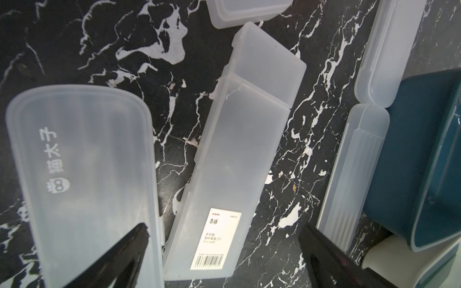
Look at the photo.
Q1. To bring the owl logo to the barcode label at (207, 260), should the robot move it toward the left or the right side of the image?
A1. right

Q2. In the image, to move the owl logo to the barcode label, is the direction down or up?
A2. down

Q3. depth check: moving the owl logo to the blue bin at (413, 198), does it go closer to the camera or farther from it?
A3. farther

